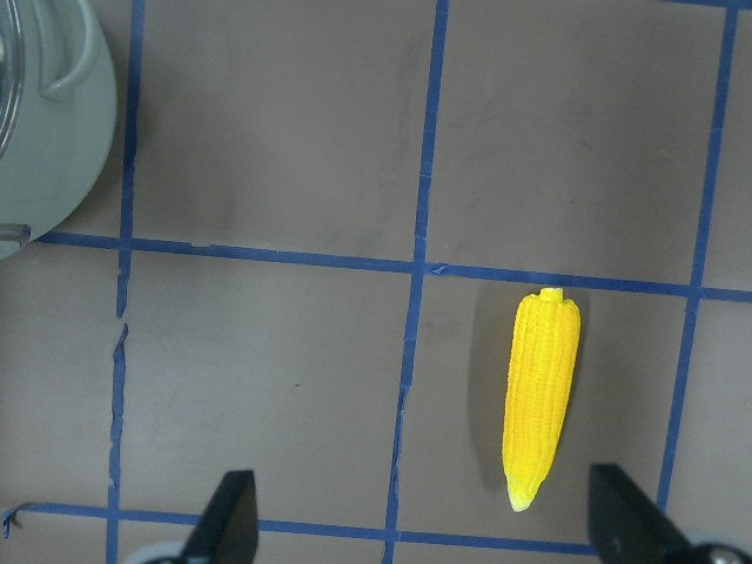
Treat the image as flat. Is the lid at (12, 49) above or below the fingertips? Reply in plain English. The lid at (12, 49) appears above the fingertips in the image.
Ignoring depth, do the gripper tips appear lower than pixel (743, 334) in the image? Yes.
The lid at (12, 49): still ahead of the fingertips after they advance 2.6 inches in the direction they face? Yes.
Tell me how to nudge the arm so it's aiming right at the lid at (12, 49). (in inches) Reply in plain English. To point right at the lid at (12, 49), I need to shift 8.7 inches to the left and 6.9 inches up.
